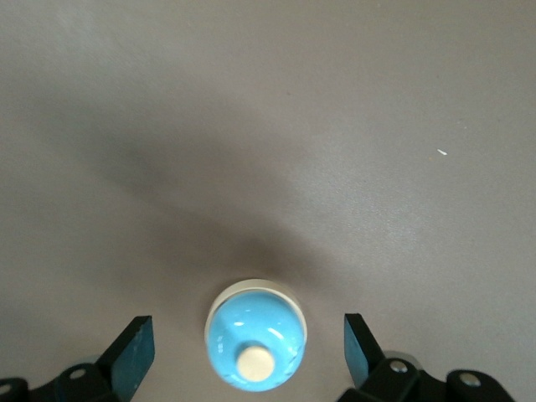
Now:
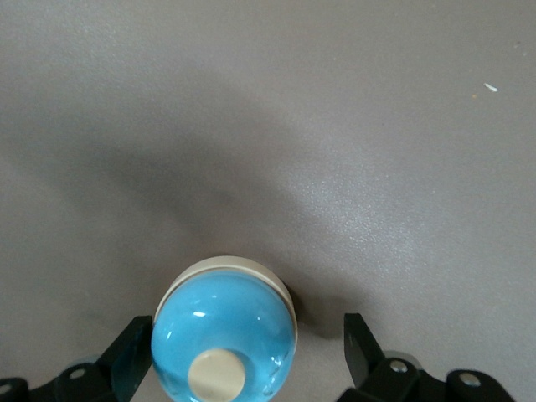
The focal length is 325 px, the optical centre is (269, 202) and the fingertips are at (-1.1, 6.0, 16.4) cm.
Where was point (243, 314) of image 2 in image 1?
[269, 321]
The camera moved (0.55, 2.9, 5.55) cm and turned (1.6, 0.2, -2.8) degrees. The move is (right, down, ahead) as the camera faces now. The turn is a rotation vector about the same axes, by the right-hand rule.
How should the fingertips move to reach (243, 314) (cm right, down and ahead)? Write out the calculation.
Same point in image 1: (269, 321)
Lens distortion: small
Corrected for the turn = (269, 321) rotated by (-1.6, -0.2, 2.8) degrees = (262, 331)
Disparity in x = 262 - 243 = 19 px
Pixels from centre = 262 - 269 = -7 px
Depth = (focal length * move right - pixels from centre * move ahead) / disparity = (325 * 0.55 - (-7) * 5.55) / 19 = (178.75 - (-38.85)) / 19 = 217.6 / 19 = 11.5 cm
Right of the camera = (x - centre x) * depth / focal length = (243 - 269) * 11.5 / 325 = -0.9 cm
Down from the camera = (y - centre y) * depth / focal length = (314 - 202) * 11.5 / 325 = 4.0 cm
From the fingertips = (right, down, depth) - fingertips = (-0.9, 4.0, 11.5) - (-1.1, 6.0, 16.4) = (0.2, -2.0, -4.9) cm
Would the fingertips close on that exact spot? no
